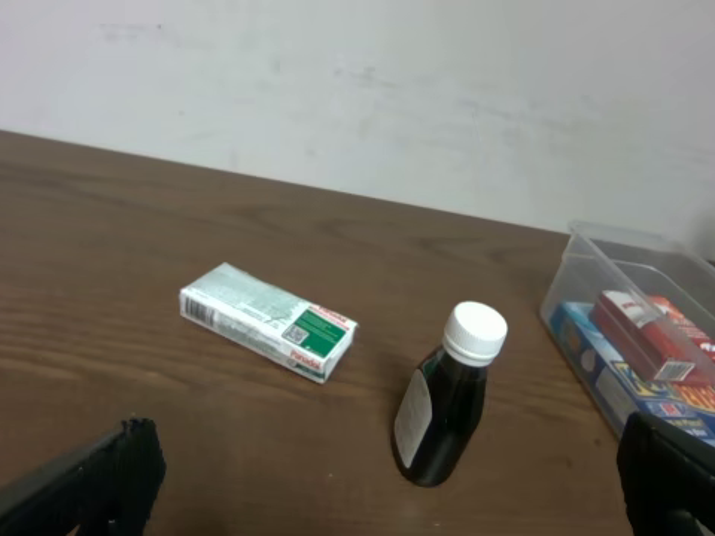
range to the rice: Not visible.
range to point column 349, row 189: 0.62 metres.
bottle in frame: Yes.
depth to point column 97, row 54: 0.52 metres.
